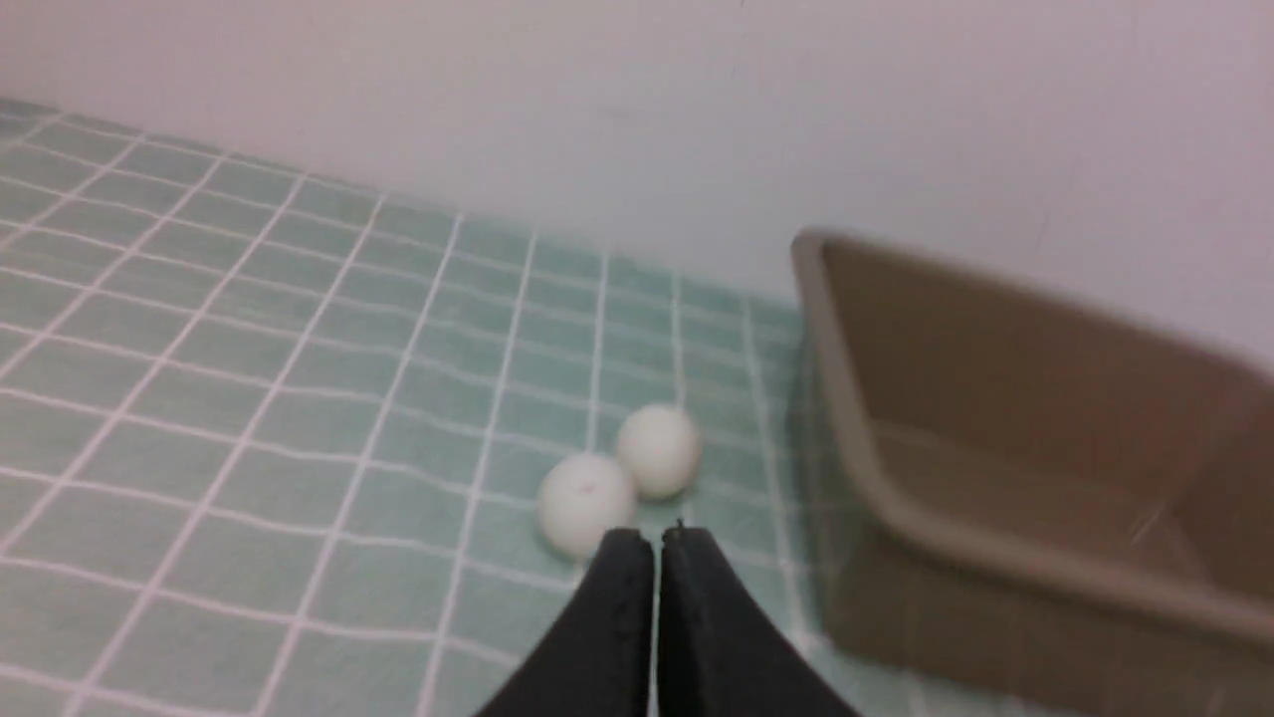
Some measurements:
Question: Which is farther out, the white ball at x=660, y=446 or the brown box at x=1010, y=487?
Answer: the brown box

